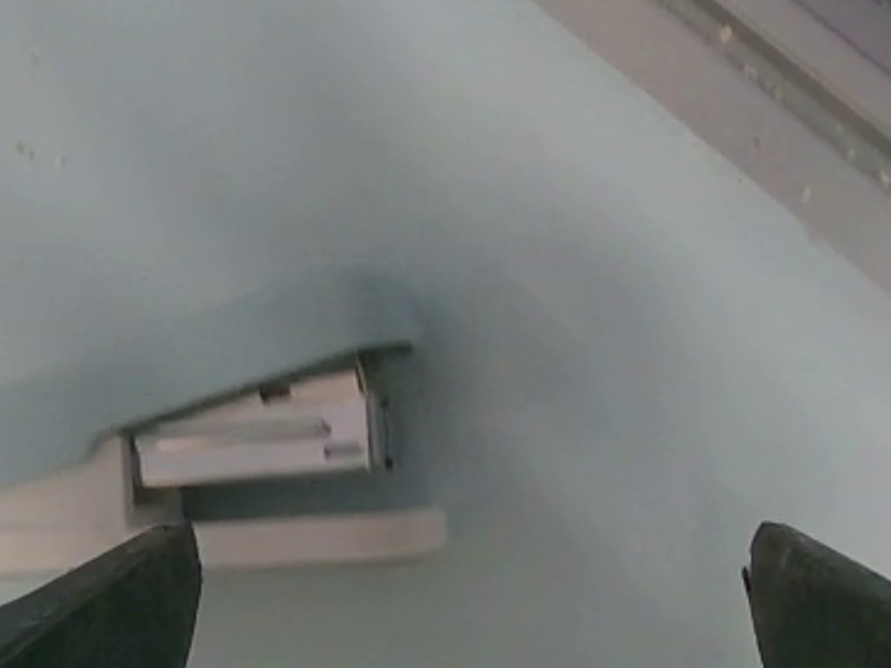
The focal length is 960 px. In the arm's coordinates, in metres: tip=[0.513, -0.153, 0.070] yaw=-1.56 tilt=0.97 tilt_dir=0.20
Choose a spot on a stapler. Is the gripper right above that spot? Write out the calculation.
Stapler: pixel (251, 416)
Going straight down, the gripper lands at: (543, 534)
Error right in the picture: about -0.056 m
Error up in the picture: about 0.025 m
Picture right, in the arm's axes = (cos(yaw), sin(yaw)) = (cos(-1.56), sin(-1.56)) = (0.011, -1.000)
Picture up, in the arm's axes = (-sin(yaw), cos(yaw)) = (1.000, 0.011)
Move = error right * picture right + error up * picture up = -0.056 * (0.011, -1.000) + 0.025 * (1.000, 0.011) = (0.024, 0.056) m
Goal = tip + move = (0.513, -0.153) + (0.024, 0.056) = (0.537, -0.097) m
Length of the move = sqrt(0.024^2 + 0.056^2) = 0.061 m
Lined up (within 0.02 m)? 0.061 >= 0.02, so no
